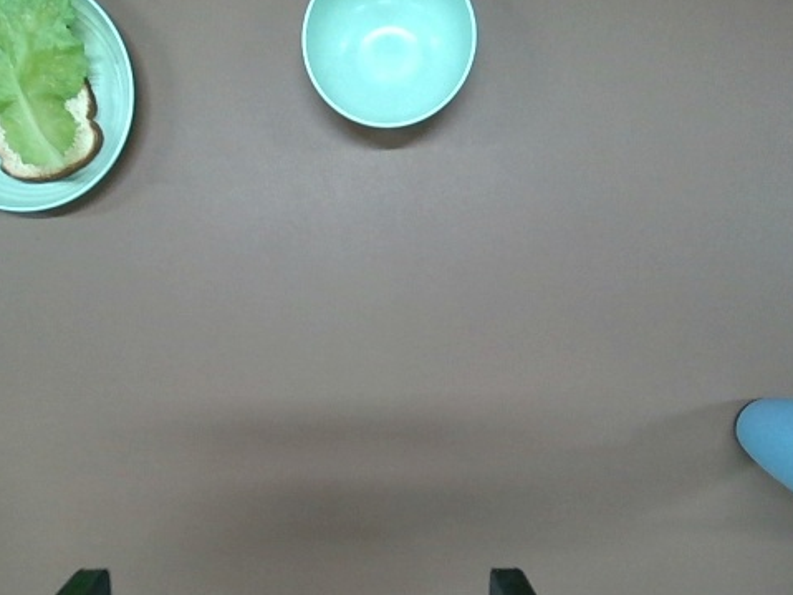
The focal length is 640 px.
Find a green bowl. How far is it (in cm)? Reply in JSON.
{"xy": [391, 27], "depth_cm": 53.0}
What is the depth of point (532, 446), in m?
0.579
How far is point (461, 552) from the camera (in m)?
0.593
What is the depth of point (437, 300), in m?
0.566
